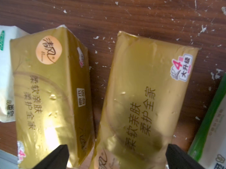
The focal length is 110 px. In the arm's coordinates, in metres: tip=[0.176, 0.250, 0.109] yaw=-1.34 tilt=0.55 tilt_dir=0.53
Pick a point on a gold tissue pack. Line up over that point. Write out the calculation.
Gold tissue pack: pixel (146, 102)
Going straight down, the gripper lands at: (115, 144)
Gap right in the image ≈ 0.030 m
Gap up in the image ≈ 0.040 m
Image right, in the arm's axes = (cos(yaw), sin(yaw)) = (cos(-1.34), sin(-1.34)) = (0.229, -0.973)
Image up, in the arm's axes = (-sin(yaw), cos(yaw)) = (0.973, 0.229)
Move = gap right · image right + gap up · image up = 0.030 · (0.229, -0.973) + 0.040 · (0.973, 0.229) = (0.046, -0.020) m
Goal = tip + move = (0.176, 0.250) + (0.046, -0.020) = (0.222, 0.230) m
Length of the move = √(0.046² + (-0.020)²) = 0.050 m
Already lined up (within 0.02 m)? 0.050 ≥ 0.02, so no
